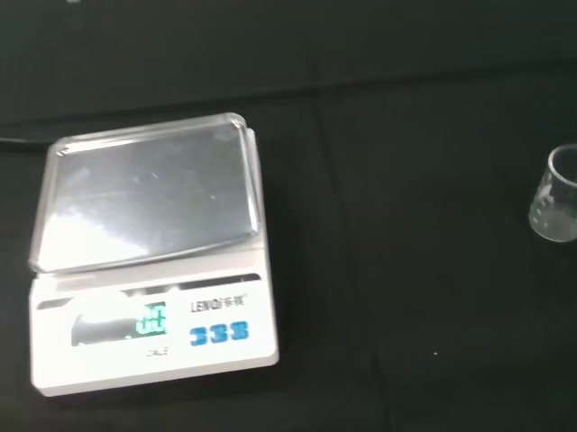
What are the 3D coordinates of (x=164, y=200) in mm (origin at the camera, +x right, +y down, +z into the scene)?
(-109, -14, 474)

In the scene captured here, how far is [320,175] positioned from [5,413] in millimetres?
352

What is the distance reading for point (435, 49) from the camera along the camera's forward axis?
2.341 ft

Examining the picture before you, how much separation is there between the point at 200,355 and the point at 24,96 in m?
0.457

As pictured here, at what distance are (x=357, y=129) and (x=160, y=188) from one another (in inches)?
9.68

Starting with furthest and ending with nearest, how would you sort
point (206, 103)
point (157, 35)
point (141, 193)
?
point (157, 35), point (206, 103), point (141, 193)

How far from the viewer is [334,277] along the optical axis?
49.4cm

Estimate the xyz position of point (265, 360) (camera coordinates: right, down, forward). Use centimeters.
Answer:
(-2.0, 11.1, 42.5)

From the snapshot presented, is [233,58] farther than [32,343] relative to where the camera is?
Yes

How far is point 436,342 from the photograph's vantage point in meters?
0.449

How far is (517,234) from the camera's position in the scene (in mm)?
515

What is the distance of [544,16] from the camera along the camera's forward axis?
2.456 ft

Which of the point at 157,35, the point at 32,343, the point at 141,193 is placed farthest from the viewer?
the point at 157,35

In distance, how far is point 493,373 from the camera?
1.413 ft

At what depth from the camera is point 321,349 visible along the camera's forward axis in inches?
17.72

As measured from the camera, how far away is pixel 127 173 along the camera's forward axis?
1.627 ft

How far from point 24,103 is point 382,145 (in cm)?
44.1

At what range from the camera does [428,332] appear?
45.5 cm

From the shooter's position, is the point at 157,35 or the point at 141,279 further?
the point at 157,35

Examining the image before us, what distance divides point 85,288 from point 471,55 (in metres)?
0.538

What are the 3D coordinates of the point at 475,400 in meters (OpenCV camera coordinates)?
(0.139, 0.138, 0.418)

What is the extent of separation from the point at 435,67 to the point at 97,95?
0.419m
